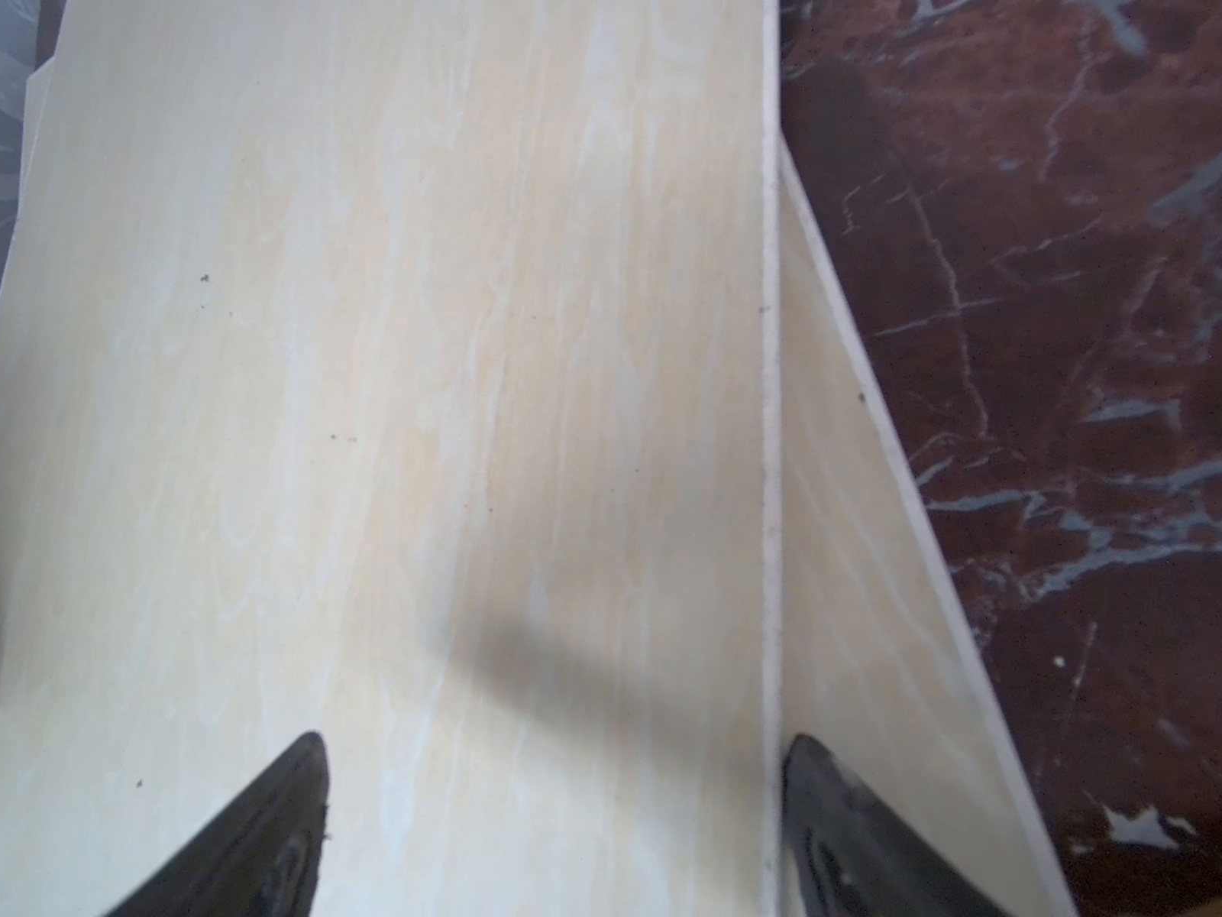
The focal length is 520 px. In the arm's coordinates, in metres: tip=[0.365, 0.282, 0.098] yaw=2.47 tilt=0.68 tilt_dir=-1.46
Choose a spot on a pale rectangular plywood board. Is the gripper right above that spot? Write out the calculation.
Pale rectangular plywood board: at (360, 485)
Going straight down, the gripper lands at: (613, 696)
Error right in the image ≈ -0.075 m
Error up in the image ≈ 0.044 m
Image right, in the arm's axes = (cos(yaw), sin(yaw)) = (cos(2.47), sin(2.47)) = (-0.783, 0.622)
Image up, in the arm's axes = (-sin(yaw), cos(yaw)) = (-0.622, -0.783)
Move = error right × image right + error up × image up = -0.075 × (-0.783, 0.622) + 0.044 × (-0.622, -0.783) = (0.031, -0.081) m
Goal = tip + move = (0.365, 0.282) + (0.031, -0.081) = (0.396, 0.201) m
Distance to move = √(0.031² + (-0.081)²) = 0.087 m
Lined up (within 0.02 m)? 0.087 ≥ 0.02, so no
